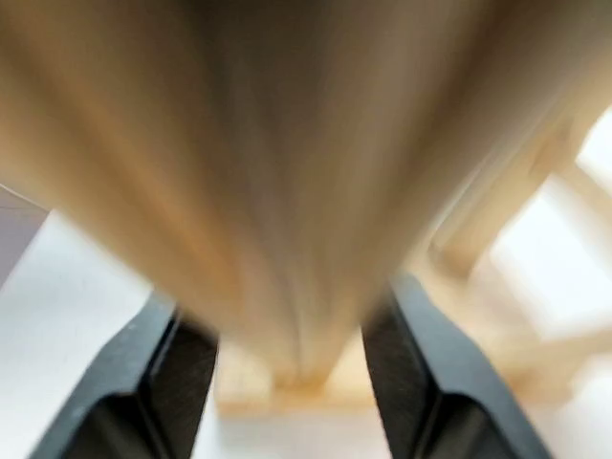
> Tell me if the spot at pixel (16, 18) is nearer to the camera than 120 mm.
Yes.
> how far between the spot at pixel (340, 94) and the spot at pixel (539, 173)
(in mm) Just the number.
171
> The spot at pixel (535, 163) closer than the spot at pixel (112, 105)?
No.
